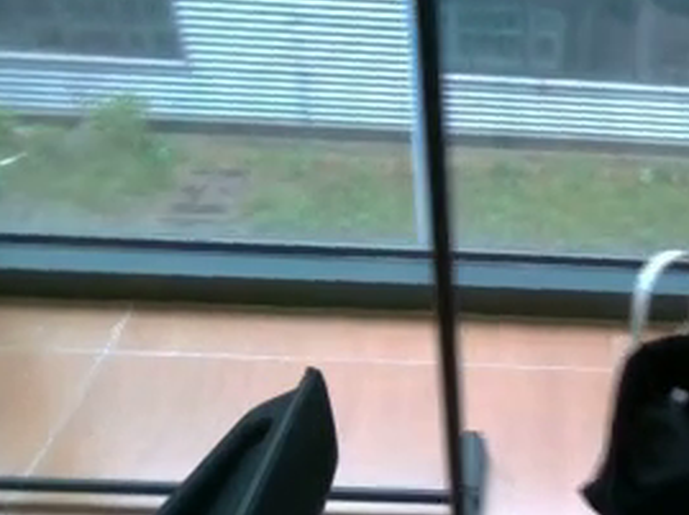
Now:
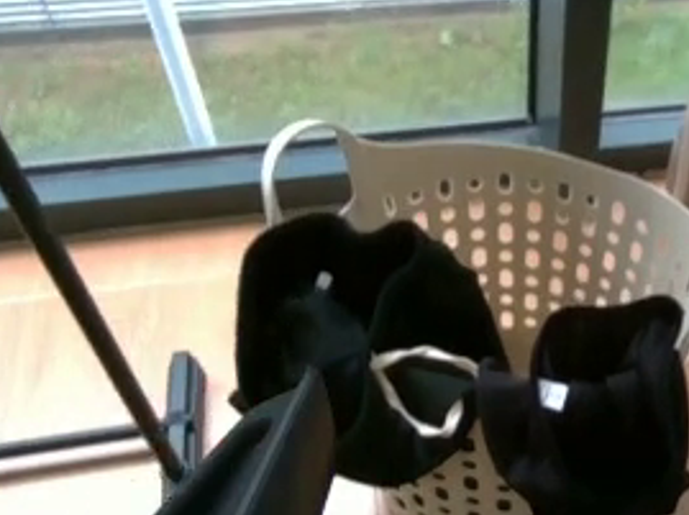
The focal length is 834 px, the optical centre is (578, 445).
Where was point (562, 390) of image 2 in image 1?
out of view
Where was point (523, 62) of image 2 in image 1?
out of view
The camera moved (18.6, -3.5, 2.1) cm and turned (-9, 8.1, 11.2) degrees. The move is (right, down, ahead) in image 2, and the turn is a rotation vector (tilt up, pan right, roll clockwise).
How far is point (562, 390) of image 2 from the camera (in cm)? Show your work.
Same point in image 1: out of view, so can't triangulate
Depth ≈ 66.1 cm
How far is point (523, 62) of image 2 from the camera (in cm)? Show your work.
Same point in image 1: out of view, so can't triangulate
Depth ≈ 130.6 cm
